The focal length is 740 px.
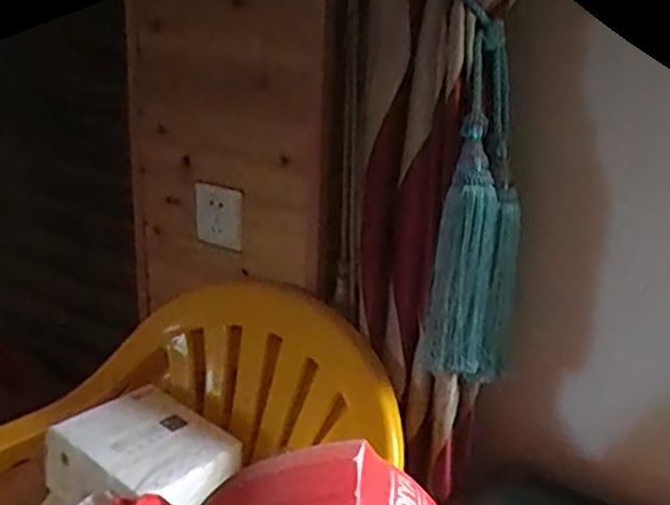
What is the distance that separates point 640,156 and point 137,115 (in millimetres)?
540

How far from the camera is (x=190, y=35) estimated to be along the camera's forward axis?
851 mm

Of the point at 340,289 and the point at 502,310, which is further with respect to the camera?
the point at 340,289

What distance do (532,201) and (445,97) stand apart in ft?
0.63

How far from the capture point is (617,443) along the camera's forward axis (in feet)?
2.92

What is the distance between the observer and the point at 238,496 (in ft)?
1.78

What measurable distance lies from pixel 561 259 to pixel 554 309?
0.217ft

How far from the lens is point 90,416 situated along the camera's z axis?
93.3 centimetres

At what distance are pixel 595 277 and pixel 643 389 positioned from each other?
0.15m

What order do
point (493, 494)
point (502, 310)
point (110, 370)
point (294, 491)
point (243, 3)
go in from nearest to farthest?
point (294, 491)
point (243, 3)
point (502, 310)
point (493, 494)
point (110, 370)

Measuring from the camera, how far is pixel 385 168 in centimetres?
75.6

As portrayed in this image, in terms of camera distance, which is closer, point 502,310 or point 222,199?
point 502,310

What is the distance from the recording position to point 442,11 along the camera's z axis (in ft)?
2.16

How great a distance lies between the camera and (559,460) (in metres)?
0.92

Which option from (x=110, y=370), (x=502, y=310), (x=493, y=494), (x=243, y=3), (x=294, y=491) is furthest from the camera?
(x=110, y=370)

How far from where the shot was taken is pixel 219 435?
93.7 centimetres

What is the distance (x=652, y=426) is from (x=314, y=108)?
0.55 m

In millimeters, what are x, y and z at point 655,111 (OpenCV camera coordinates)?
(333, -146, 763)

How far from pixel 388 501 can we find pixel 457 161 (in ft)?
1.09

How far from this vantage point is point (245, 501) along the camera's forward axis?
0.53m

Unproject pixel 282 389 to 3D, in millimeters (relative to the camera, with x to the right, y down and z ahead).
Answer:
(-64, 167, 894)

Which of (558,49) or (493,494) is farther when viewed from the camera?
(493,494)

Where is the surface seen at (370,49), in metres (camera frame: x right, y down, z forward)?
(0.035, -0.204, 0.740)
